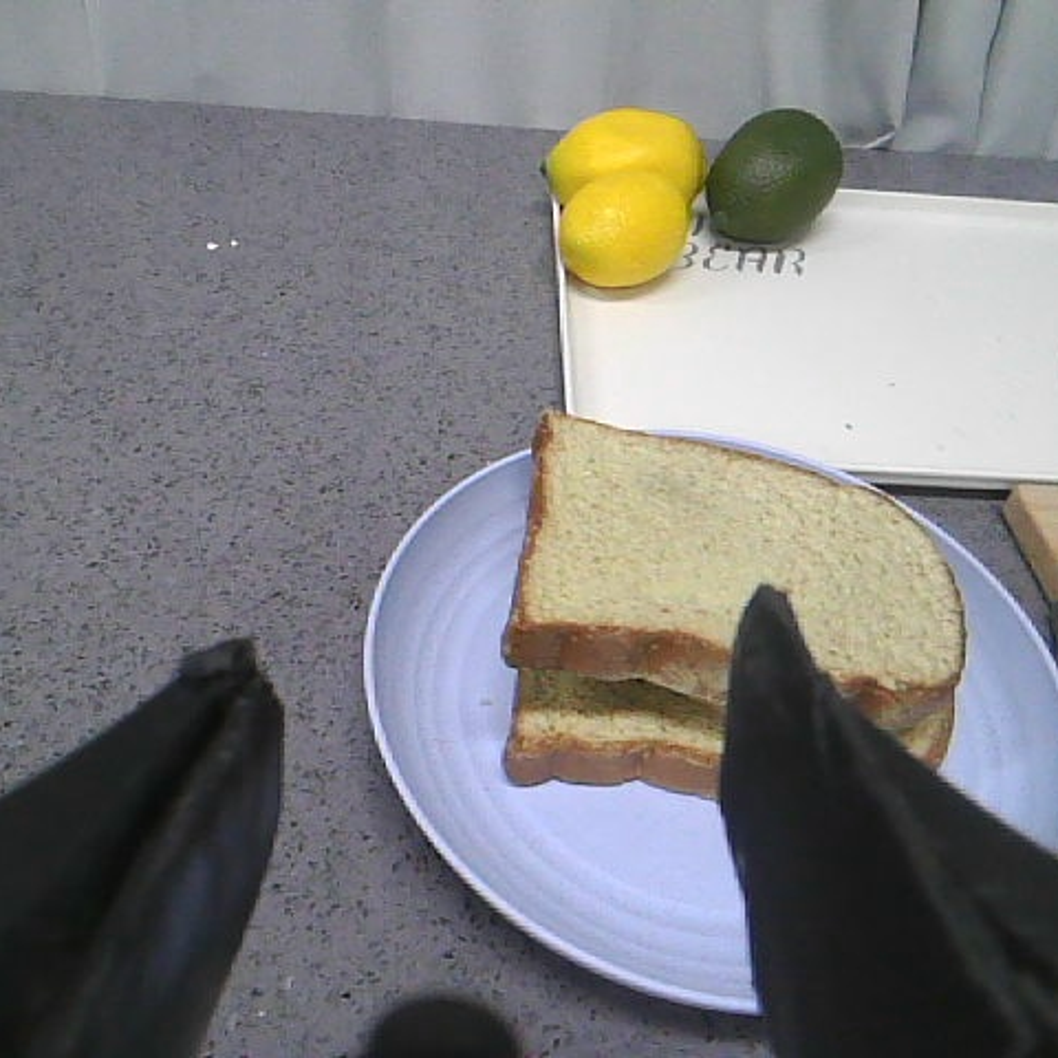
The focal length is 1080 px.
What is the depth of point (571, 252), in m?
0.548
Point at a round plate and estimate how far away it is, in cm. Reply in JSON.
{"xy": [616, 876], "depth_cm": 32.1}
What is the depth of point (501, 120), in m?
0.721
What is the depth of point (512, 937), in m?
0.305
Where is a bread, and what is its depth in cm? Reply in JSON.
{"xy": [653, 534], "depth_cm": 34.8}
